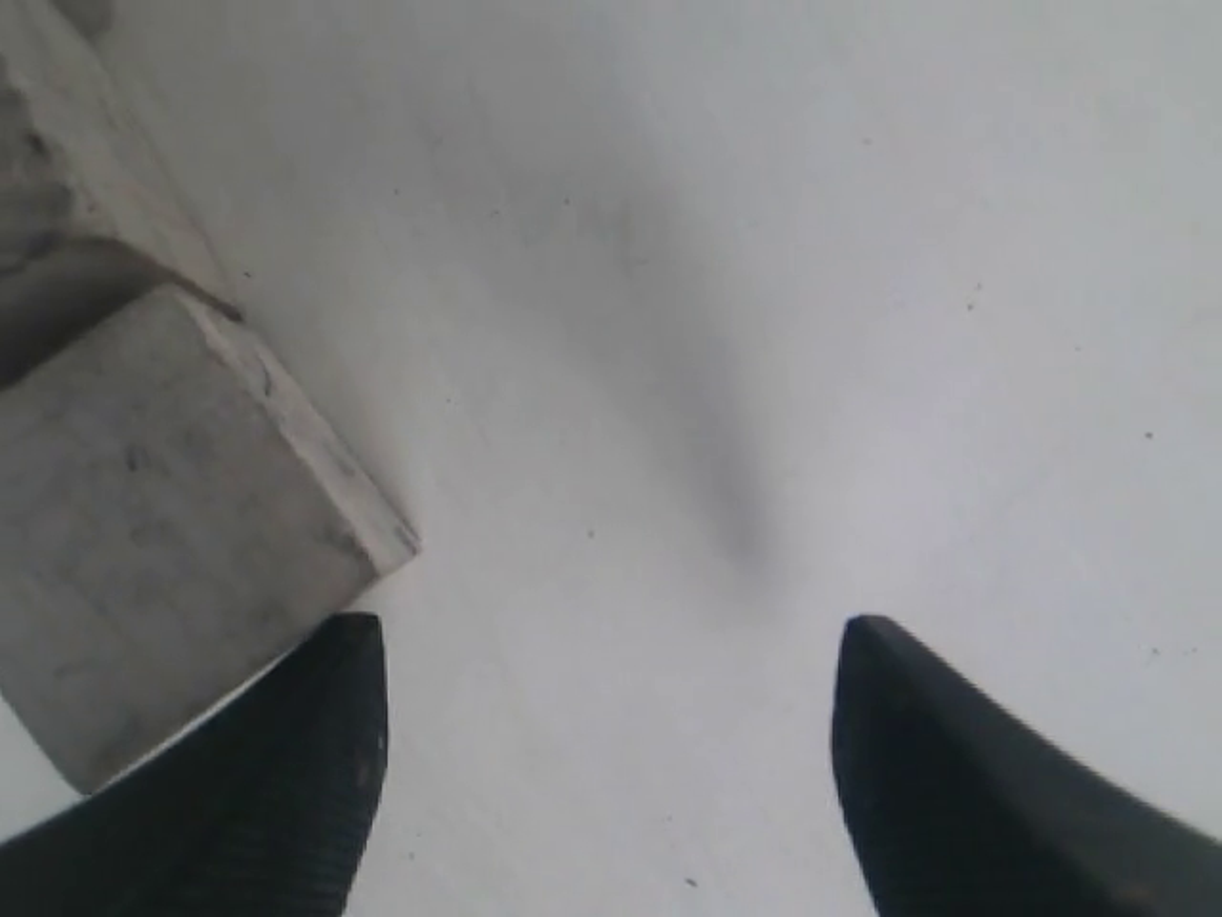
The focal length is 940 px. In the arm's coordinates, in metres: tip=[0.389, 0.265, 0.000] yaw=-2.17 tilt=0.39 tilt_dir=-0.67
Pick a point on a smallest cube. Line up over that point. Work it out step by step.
Smallest cube: at (163, 518)
Going straight down, the gripper lands at: (597, 637)
Gap right in the image ≈ -0.045 m
Gap up in the image ≈ 0.021 m
Image right, in the arm's axes = (cos(yaw), sin(yaw)) = (cos(-2.17), sin(-2.17)) = (-0.564, -0.826)
Image up, in the arm's axes = (-sin(yaw), cos(yaw)) = (0.826, -0.564)
Move = gap right * image right + gap up * image up = -0.045 * (-0.564, -0.826) + 0.021 * (0.826, -0.564) = (0.043, 0.025) m
New position = tip + move = (0.389, 0.265) + (0.043, 0.025) = (0.432, 0.290) m
Distance to move = sqrt(0.043^2 + 0.025^2) = 0.050 m
Lined up before the move (within 0.02 m)? 0.050 >= 0.02, so no
